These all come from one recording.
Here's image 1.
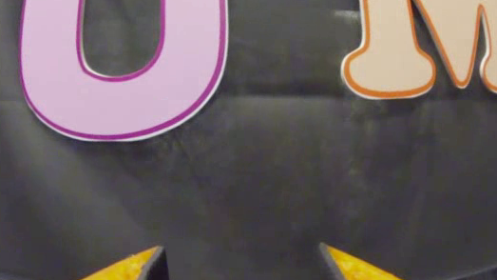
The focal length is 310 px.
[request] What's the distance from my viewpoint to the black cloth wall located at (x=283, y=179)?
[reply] 0.315 meters
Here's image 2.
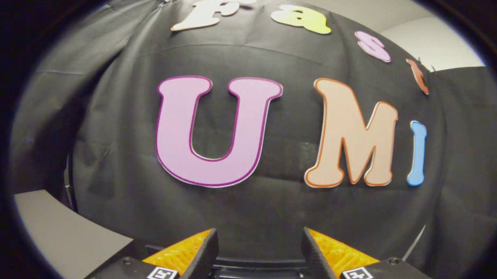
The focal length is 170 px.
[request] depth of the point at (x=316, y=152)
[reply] 0.390 meters
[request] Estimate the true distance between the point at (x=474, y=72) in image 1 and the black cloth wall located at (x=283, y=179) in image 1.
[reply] 0.284 meters
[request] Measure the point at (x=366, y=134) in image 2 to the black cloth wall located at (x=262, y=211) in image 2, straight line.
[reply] 0.365 meters
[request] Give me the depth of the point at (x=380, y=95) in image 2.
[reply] 0.422 meters
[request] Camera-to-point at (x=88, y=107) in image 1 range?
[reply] 0.308 meters
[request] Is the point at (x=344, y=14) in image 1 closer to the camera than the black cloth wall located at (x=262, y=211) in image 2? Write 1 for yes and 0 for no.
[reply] 1
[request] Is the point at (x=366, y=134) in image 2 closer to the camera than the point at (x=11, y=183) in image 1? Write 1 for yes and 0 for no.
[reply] 0
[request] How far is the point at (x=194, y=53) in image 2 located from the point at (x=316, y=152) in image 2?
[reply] 0.455 meters
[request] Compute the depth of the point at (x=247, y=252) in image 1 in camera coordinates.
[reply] 0.323 meters
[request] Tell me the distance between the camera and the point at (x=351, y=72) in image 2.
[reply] 0.428 meters
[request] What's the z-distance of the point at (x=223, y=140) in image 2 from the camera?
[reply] 0.393 meters
